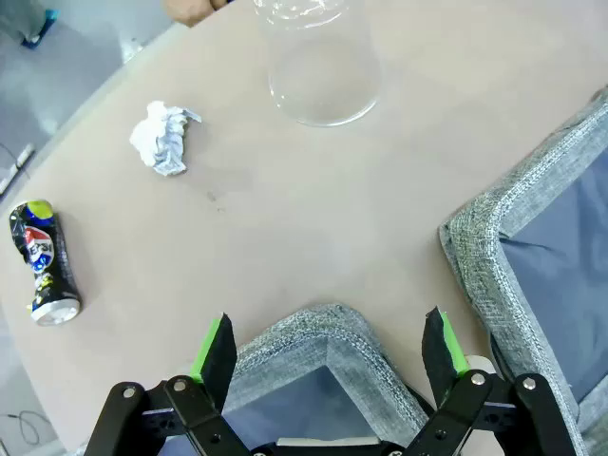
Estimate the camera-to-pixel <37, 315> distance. 23.0 centimeters
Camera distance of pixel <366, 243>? 23.8 centimeters
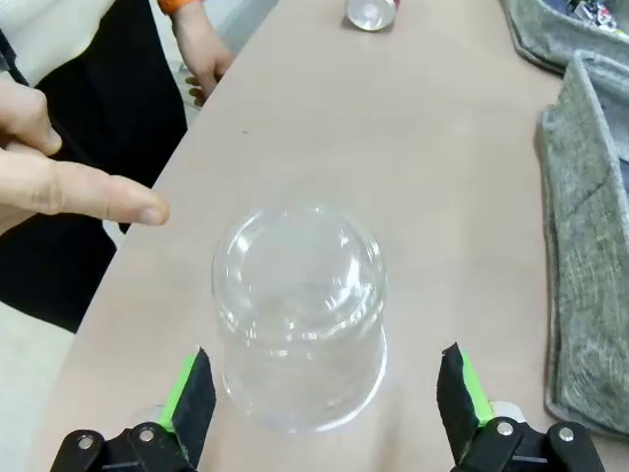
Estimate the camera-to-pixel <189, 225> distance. 26.7 centimeters
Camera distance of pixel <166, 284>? 24.4 centimeters
